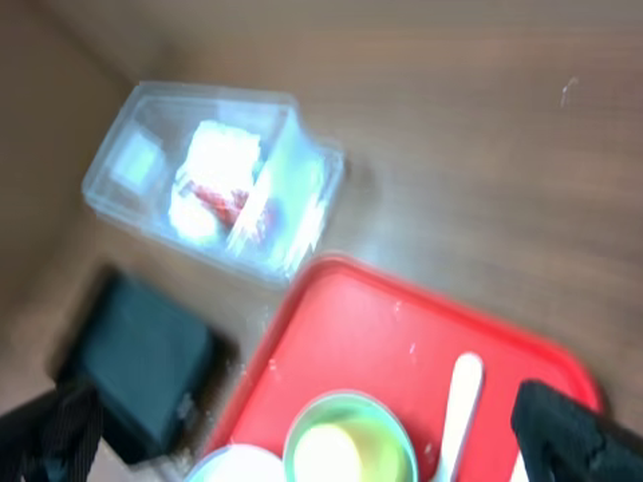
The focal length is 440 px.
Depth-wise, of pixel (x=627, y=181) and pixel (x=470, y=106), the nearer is pixel (x=627, y=181).
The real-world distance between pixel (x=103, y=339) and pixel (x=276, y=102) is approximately 42.9 cm.
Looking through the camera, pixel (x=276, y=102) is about 63.5 cm away.
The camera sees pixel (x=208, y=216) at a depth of 55.9 cm.
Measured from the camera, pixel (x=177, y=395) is 50.9 cm away.
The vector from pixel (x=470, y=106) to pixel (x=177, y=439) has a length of 50.2 cm.
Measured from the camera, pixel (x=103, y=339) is 62.2 cm away.
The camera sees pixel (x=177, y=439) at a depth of 49.5 cm.
